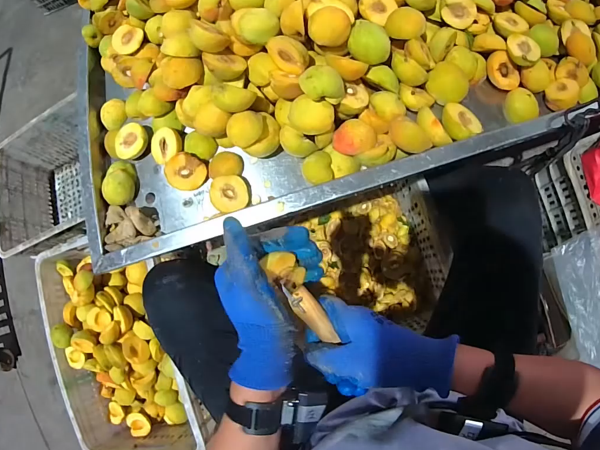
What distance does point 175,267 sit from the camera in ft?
1.544

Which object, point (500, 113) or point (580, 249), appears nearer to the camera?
point (500, 113)

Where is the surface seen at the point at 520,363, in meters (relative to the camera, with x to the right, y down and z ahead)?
(0.196, 0.123, 0.261)

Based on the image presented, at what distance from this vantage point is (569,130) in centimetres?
47.3

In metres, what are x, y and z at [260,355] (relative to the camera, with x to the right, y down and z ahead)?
(-0.035, 0.117, 0.308)

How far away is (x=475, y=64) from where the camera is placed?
497 millimetres

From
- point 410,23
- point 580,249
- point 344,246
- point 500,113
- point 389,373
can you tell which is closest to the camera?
point 389,373

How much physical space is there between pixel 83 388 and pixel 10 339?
26.50 inches

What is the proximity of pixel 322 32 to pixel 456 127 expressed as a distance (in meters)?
0.230

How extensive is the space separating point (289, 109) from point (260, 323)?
1.024 ft

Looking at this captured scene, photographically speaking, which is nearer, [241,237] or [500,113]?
[241,237]

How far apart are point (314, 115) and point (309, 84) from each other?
0.142 feet

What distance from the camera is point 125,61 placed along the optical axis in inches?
21.79

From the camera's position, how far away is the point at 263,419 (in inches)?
11.94

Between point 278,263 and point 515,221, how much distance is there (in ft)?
0.994

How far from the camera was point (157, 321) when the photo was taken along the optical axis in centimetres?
44.1

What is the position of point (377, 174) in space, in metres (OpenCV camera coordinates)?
(0.105, -0.067, 0.478)

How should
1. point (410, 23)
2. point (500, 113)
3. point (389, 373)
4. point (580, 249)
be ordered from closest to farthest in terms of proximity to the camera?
point (389, 373) < point (410, 23) < point (500, 113) < point (580, 249)

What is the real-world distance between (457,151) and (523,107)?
17.8 cm

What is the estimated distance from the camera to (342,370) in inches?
11.80

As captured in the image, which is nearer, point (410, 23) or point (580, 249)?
point (410, 23)

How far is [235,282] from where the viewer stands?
301 mm

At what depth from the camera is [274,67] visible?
0.497 metres
